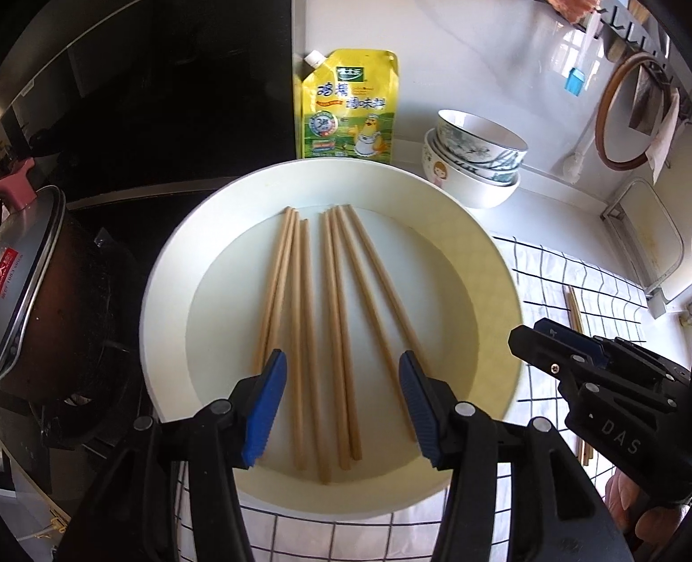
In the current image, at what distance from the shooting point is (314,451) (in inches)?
6.69

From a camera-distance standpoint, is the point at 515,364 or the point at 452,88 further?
the point at 452,88

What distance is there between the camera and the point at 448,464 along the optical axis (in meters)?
0.063

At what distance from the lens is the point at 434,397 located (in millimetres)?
83

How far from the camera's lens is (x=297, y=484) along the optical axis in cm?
14.9

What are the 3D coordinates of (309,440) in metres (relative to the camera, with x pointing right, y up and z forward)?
(-0.026, -0.116, 0.174)

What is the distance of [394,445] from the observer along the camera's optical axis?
0.176 m

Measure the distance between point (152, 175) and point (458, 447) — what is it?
1.500 ft

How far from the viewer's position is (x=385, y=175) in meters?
0.255

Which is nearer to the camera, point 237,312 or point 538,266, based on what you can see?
point 237,312

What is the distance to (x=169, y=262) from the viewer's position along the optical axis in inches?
7.36

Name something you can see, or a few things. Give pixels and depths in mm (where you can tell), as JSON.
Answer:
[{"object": "wooden-rimmed sieve", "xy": [629, 113]}, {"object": "lidded pot", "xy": [23, 278]}, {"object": "yellow seasoning pouch", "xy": [348, 107], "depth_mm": 307}, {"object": "wide white basin", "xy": [165, 274], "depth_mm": 183}]

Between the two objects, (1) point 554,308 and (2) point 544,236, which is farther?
(2) point 544,236

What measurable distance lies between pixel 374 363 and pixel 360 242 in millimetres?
119

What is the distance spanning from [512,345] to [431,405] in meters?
0.092

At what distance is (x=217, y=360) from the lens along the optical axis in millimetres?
199

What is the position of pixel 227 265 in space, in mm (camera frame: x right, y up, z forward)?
(-113, 15, 244)

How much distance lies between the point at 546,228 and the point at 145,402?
1.930 ft
